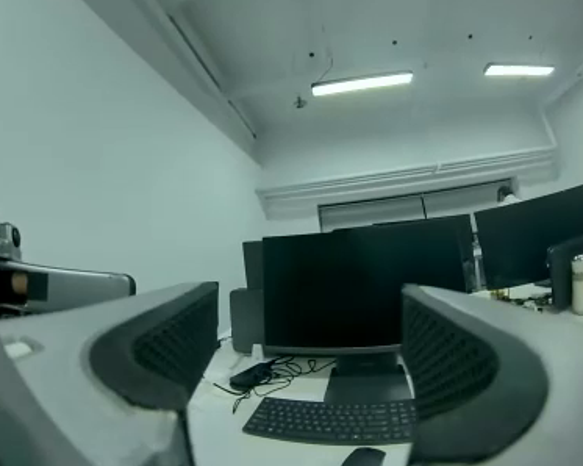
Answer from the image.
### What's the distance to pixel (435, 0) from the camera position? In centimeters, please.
146.2

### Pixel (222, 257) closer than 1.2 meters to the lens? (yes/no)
no

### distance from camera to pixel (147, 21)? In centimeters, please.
148.8

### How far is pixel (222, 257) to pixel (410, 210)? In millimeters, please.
3031

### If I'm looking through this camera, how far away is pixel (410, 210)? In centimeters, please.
372.4

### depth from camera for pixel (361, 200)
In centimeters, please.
390.3

